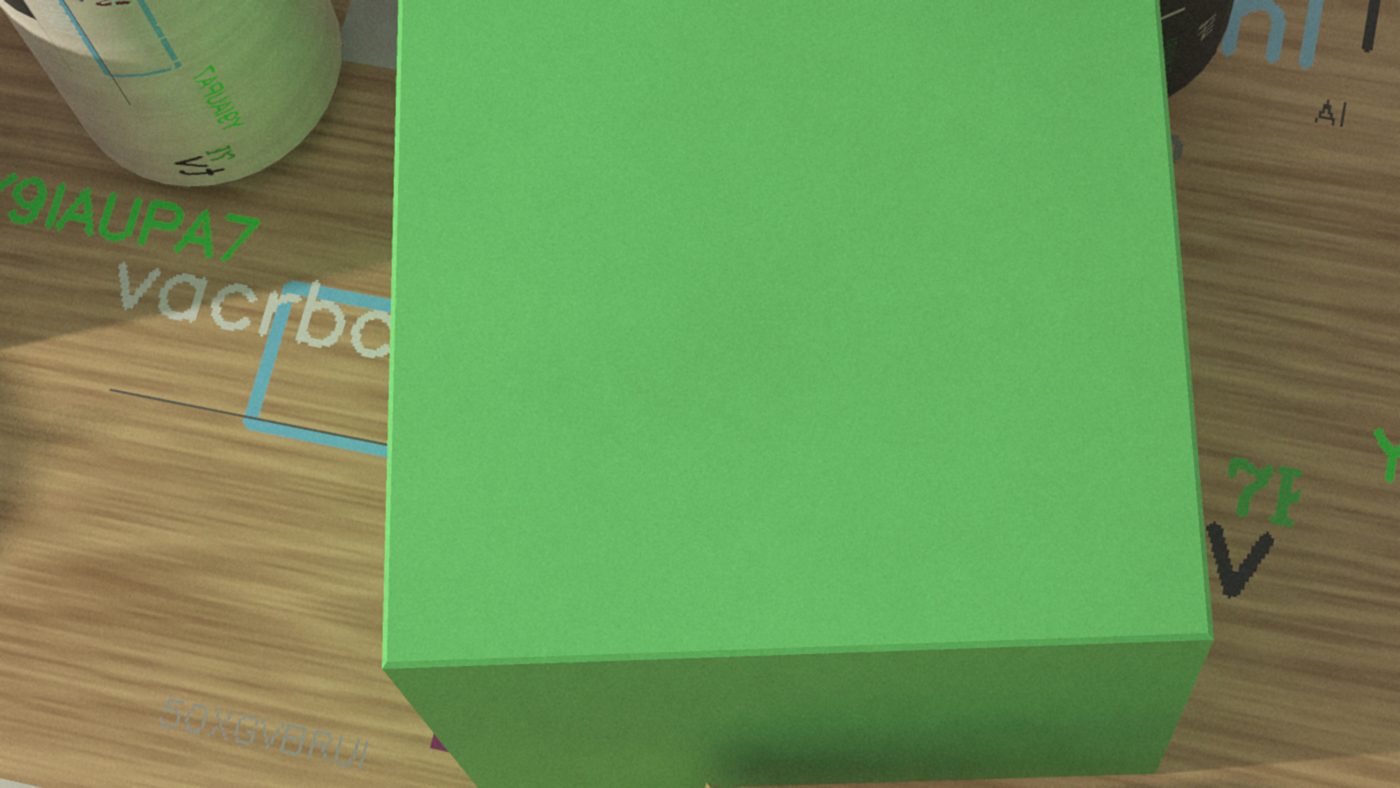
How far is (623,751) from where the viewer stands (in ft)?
1.399

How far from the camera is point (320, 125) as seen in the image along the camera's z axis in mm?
506

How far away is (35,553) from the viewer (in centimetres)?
48.1

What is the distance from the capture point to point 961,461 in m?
0.374

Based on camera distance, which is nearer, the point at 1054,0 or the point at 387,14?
the point at 1054,0

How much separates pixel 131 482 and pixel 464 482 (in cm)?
12.7

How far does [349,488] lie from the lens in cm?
48.1

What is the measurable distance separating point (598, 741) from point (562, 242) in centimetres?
8.3

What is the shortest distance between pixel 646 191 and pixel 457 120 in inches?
1.25

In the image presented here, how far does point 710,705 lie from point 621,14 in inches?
4.19

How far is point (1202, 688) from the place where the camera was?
456 mm

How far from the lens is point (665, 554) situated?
373 millimetres

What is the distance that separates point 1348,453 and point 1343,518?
12 mm

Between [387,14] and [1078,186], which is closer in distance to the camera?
[1078,186]

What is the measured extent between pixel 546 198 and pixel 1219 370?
14.6 centimetres

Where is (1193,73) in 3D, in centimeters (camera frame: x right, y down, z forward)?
(9.2, -6.0, 48.7)

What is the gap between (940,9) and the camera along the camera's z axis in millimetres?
398

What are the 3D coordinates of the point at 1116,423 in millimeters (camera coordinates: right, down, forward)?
(60, 4, 374)

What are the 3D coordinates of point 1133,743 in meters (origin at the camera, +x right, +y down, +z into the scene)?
(0.071, 0.057, 0.427)

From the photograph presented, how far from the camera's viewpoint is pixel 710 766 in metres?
0.439
